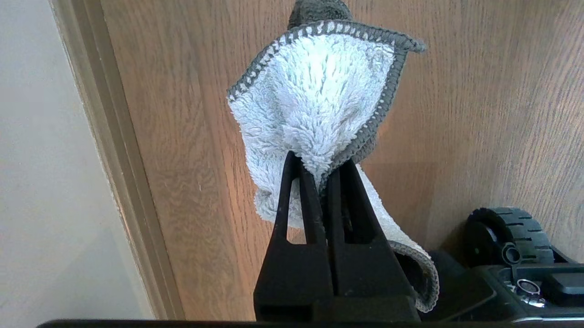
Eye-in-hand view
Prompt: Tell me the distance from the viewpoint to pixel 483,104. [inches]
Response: 18.4 in

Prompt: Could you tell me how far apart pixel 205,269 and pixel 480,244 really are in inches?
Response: 20.2 in

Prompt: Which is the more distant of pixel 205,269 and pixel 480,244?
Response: pixel 205,269

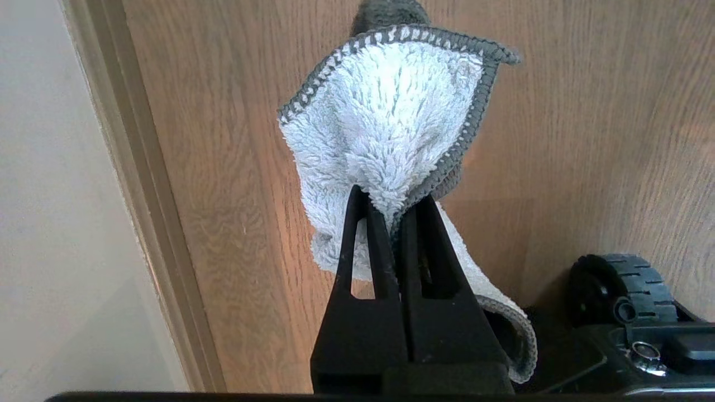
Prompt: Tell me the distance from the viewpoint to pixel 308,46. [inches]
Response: 16.8 in

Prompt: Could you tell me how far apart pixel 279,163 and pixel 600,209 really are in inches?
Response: 17.9 in

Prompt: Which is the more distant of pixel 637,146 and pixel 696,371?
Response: pixel 637,146

